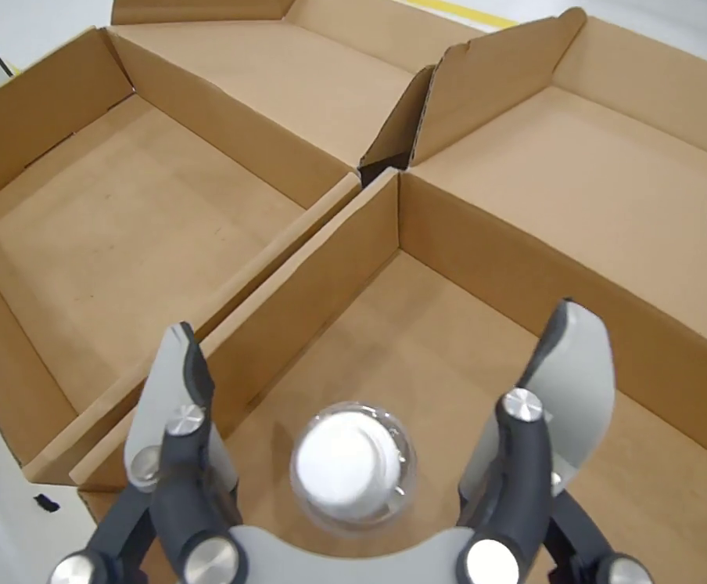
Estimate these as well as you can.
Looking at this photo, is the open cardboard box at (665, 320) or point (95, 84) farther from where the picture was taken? point (95, 84)
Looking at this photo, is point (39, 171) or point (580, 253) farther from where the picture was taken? point (39, 171)
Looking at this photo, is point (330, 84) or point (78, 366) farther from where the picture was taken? point (330, 84)
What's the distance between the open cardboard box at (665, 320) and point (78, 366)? 13.0 inches
